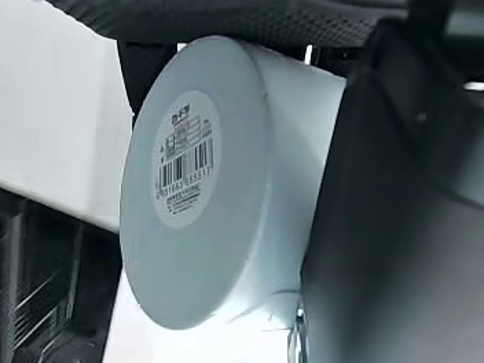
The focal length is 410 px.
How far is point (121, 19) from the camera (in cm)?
8.4
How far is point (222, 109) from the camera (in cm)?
8.5
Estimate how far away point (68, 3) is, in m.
0.072
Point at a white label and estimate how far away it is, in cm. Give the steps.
Position in the image: (187, 156)
Opposite edges: (177, 228), (194, 91)
Apparent size = sqrt((194 - 177)**2 + (228 - 91)**2) = 138 px
Physical size ~ 3.1 cm
Distance from the camera = focal length * physical size / apparent size = 410 * 3.1 / 138 = 9.2 cm
